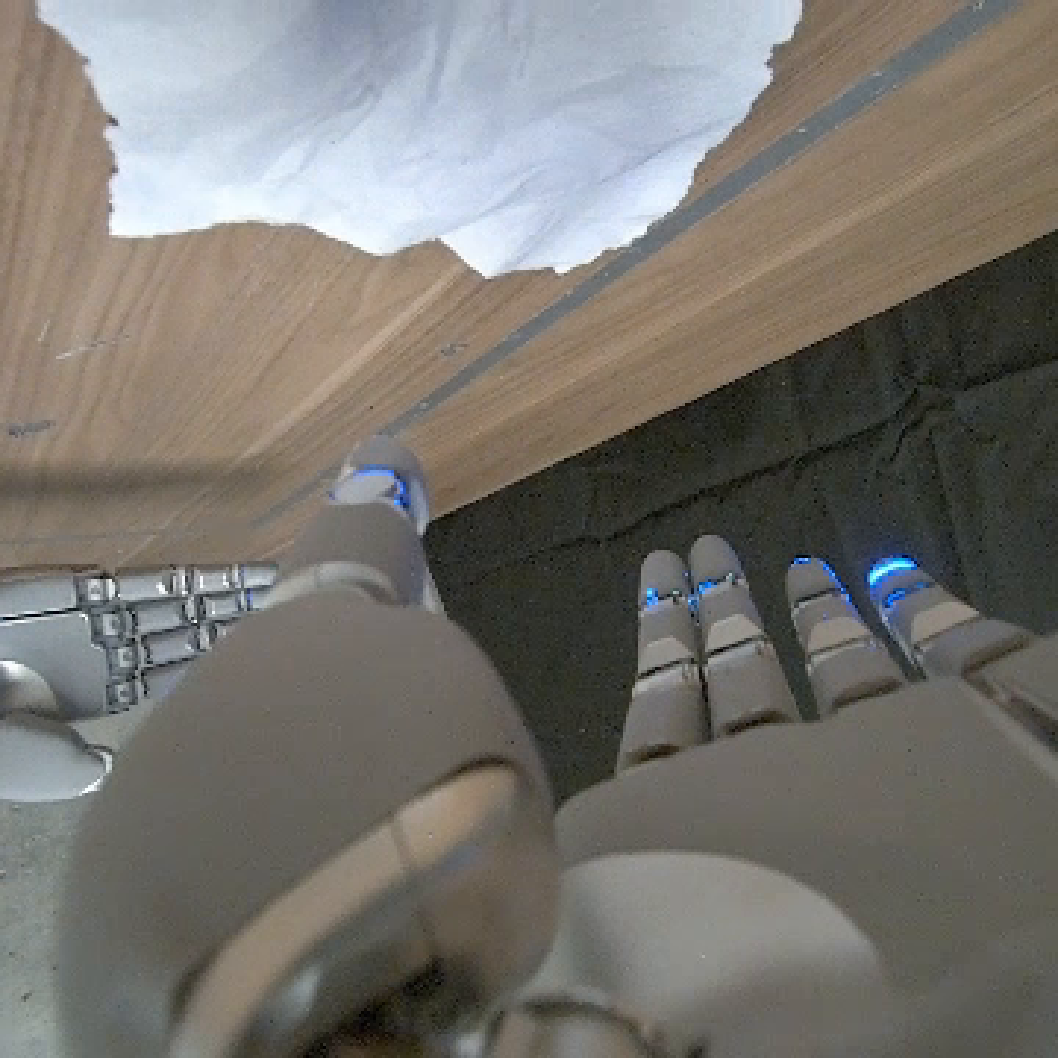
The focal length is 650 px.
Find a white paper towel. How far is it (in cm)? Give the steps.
Pixel: (501, 127)
Opposite edges: (110, 138), (724, 138)
Size in the image = 724 - 110 = 614 px
Physical size ≈ 20.5 cm
Distance from the camera = focal length × physical size / size in the image = 650 × 20.5 / 614 = 21.7 cm
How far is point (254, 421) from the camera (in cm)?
41.6
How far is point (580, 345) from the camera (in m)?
0.423
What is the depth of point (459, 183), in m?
0.240
